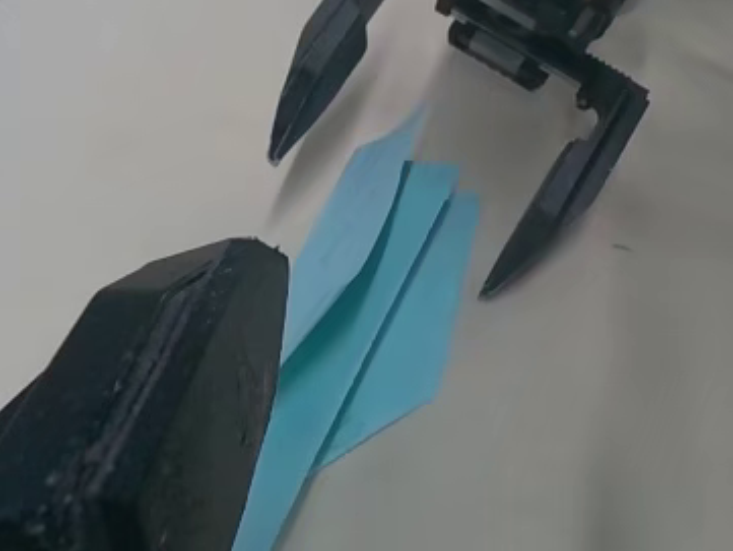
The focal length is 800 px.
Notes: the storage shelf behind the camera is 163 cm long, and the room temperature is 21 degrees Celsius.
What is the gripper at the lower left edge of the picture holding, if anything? It does not appear to be holding anything, though its dark finger covers part of the folded blue item.
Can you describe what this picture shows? A folded light-blue paper item lies on a pale surface, with a dark gripper finger in front at the lower left and another black two-fingered gripper open at the top.
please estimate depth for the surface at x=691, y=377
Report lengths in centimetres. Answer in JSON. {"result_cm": 20.7}
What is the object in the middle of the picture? It is a folded piece of light-blue paper that looks like a paper airplane.
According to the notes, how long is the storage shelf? The storage shelf is 163 cm long.
